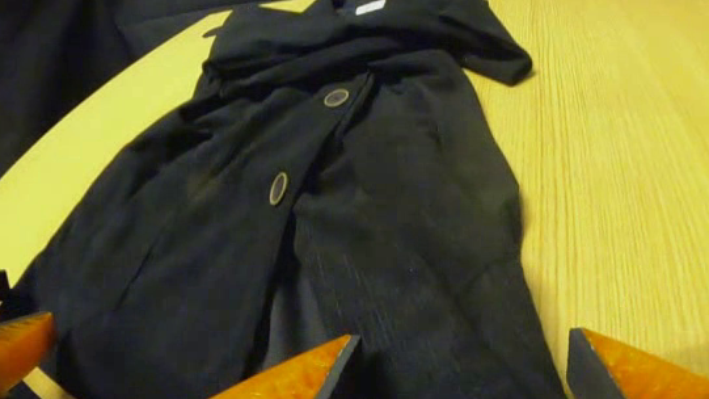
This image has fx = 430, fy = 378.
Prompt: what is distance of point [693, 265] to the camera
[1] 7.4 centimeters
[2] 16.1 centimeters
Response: 2

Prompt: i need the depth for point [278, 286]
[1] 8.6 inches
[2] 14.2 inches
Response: 1

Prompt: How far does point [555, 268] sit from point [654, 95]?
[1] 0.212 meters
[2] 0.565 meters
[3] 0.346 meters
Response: 1

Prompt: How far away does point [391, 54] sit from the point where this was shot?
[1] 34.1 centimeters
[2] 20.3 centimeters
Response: 1

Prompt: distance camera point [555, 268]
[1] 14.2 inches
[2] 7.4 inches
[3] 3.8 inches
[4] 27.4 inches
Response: 2

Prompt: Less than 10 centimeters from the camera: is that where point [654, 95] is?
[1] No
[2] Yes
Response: 1

